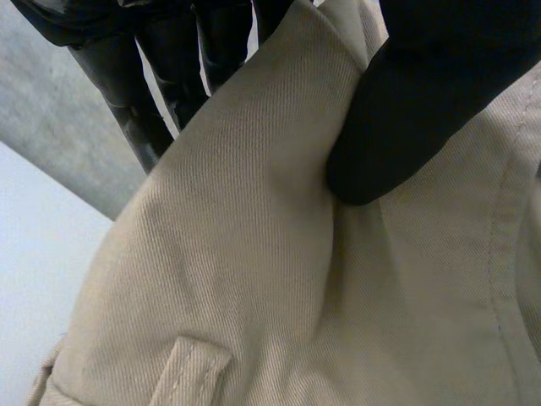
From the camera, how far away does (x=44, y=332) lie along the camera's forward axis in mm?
301

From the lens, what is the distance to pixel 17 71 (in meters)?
0.437

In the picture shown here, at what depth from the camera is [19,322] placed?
294mm

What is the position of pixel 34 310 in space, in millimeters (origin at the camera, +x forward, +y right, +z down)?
(309, -223, 99)

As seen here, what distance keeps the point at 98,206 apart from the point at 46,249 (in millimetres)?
138

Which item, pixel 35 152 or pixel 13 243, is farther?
pixel 35 152

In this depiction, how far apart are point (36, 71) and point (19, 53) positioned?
1.04 inches

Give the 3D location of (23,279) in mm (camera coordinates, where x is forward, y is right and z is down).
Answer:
(325, -245, 73)

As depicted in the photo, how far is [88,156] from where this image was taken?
480 millimetres

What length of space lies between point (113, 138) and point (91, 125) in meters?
0.033

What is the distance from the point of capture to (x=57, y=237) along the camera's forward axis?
39.4 cm

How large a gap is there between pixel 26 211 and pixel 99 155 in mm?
129

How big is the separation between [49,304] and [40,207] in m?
0.147

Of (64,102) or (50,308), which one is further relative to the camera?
(64,102)

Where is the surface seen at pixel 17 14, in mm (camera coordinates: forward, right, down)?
(421, -324, -244)

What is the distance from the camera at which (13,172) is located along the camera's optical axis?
419 millimetres

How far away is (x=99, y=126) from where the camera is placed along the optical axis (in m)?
0.473

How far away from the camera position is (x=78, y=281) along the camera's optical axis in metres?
0.370

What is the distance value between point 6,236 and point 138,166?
19.3cm

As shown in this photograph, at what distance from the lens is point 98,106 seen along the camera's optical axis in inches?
18.33
